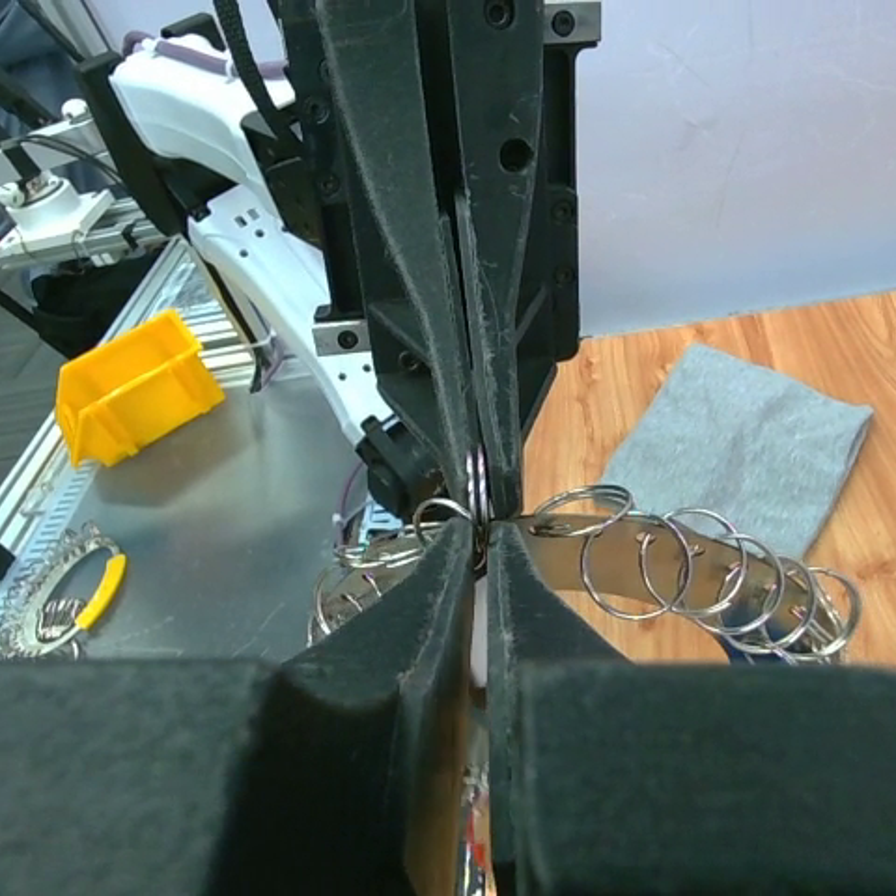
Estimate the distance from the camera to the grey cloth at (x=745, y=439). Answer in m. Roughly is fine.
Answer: 0.60 metres
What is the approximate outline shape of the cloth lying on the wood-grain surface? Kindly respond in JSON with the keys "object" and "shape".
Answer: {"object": "cloth", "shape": "quadrilateral"}
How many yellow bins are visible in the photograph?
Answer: There is one yellow bin.
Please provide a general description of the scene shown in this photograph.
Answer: Black gripper fingers extend from the foreground, and another black gripper on a white robotic arm reaches down to meet them near a curved metal band bearing thin metal rings. A folded cloth rests on a wood-grain surface to the right, while a plastic bin and further metal rings lie on a metallic surface to the left. A pale wall or panel stands behind the wood-grain surface.
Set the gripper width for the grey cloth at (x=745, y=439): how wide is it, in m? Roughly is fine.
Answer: 0.18 metres
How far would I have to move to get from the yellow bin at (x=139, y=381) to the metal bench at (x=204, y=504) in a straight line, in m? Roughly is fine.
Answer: 0.16 metres
